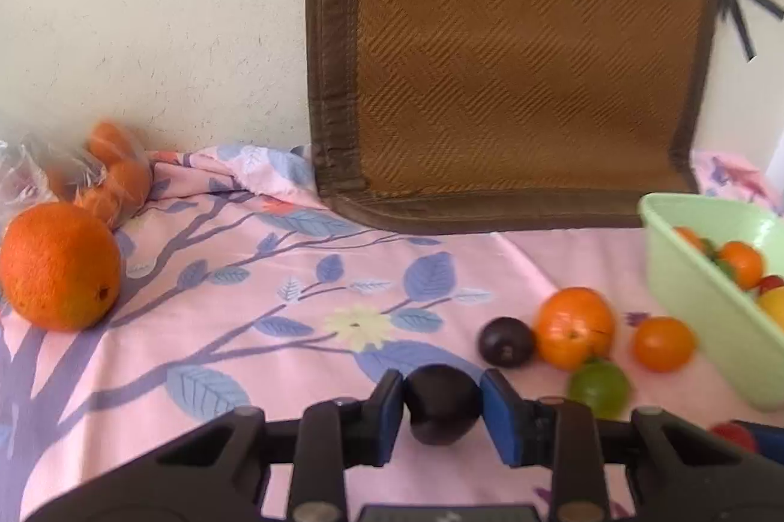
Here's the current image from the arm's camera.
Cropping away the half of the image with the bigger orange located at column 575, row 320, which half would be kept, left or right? left
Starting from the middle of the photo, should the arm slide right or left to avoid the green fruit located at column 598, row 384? left
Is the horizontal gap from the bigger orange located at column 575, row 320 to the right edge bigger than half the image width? no
